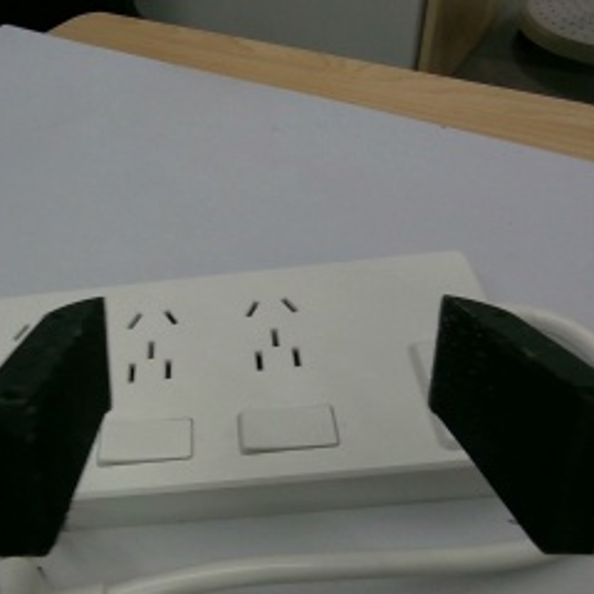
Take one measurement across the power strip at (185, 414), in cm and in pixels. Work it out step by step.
True span ≈ 8.8 cm
Endpoints: (174, 279), (194, 518)
Span in the image = sqrt((194 - 174)^2 + (518 - 279)^2) = 240 px
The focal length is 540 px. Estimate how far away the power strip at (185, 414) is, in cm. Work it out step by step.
Depth = focal length * true span / span in the image = 540 * 8.8 / 240 = 19.8 cm
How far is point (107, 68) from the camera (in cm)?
40.5
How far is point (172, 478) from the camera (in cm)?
15.8
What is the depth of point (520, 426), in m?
0.081
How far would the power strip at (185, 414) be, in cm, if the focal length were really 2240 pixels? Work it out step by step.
Depth = focal length * true span / span in the image = 2240 * 8.8 / 240 = 82.1 cm
